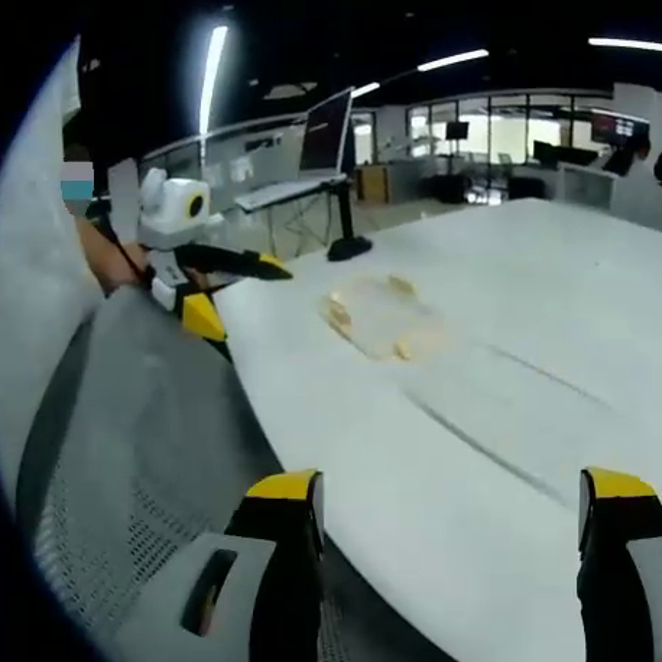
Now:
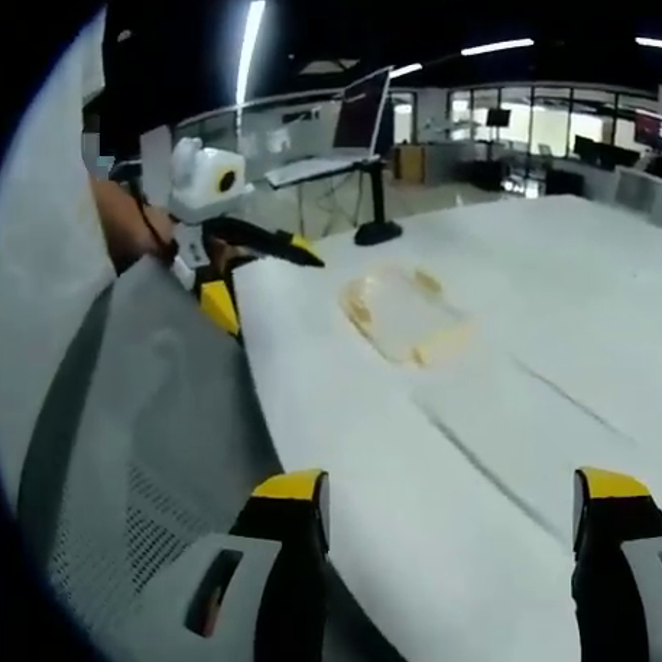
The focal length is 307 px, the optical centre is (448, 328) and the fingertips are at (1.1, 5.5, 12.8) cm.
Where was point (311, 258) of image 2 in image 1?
[281, 272]
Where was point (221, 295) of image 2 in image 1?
[204, 306]
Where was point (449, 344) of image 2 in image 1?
[429, 339]
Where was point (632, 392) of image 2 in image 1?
[610, 367]
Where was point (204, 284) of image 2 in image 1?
[186, 297]
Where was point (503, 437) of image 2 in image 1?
[491, 416]
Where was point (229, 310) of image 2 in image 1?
[212, 317]
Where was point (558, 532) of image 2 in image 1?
[562, 499]
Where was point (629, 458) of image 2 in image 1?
[618, 427]
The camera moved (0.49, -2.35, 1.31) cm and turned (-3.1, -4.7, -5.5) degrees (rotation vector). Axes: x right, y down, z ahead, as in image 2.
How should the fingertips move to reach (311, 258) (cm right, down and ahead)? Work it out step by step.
Same point in image 1: (281, 272)
Lens distortion: too large to triangulate
Depth: about 29.3 cm
Right of the camera: about -14.3 cm
Down from the camera: about -7.4 cm
From the fingertips = (right, down, depth) - fingertips = (-14.3, -7.4, 29.3) - (1.1, 5.5, 12.8) = (-15.4, -12.9, 16.5) cm
Is that point where the fingertips would close? no
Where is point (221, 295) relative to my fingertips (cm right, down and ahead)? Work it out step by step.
Same point in image 1: (204, 306)
Lens distortion: too large to triangulate
Depth: about 20.2 cm
Right of the camera: about -18.7 cm
Down from the camera: about -2.8 cm
From the fingertips = (right, down, depth) - fingertips = (-18.7, -2.8, 20.2) - (1.1, 5.5, 12.8) = (-19.8, -8.3, 7.4) cm
Is that point where the fingertips would close? no
